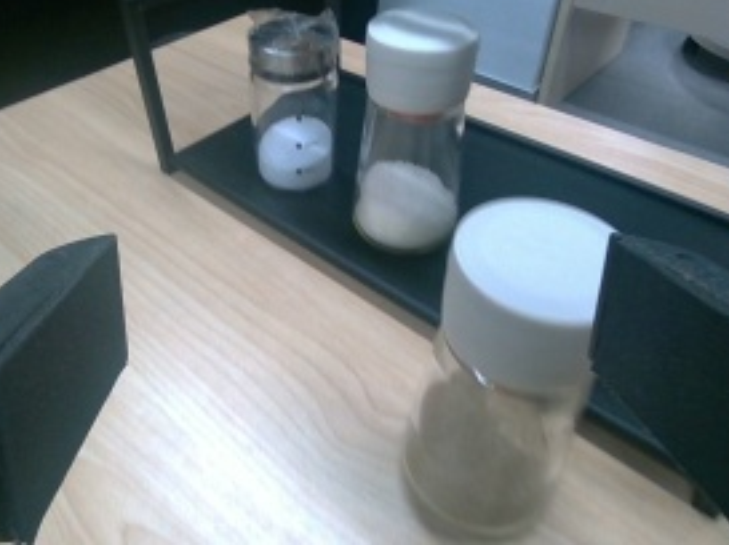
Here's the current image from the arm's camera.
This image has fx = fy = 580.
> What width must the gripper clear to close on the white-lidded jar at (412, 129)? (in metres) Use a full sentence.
From the image, the width of the white-lidded jar at (412, 129) is estimated at 0.052 metres.
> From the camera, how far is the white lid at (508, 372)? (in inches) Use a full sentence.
The white lid at (508, 372) appears at a camera distance of 7.1 inches.
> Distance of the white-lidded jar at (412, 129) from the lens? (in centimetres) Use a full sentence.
The distance from the camera to the white-lidded jar at (412, 129) is 30.6 centimetres.
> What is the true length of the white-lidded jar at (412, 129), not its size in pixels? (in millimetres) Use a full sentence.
The estimated length of the white-lidded jar at (412, 129) is 137 millimetres.
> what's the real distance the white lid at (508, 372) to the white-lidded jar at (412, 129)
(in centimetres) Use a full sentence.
The estimated distance from the white-lidded jar at (412, 129) to the white lid at (508, 372) is 15.9 centimetres.
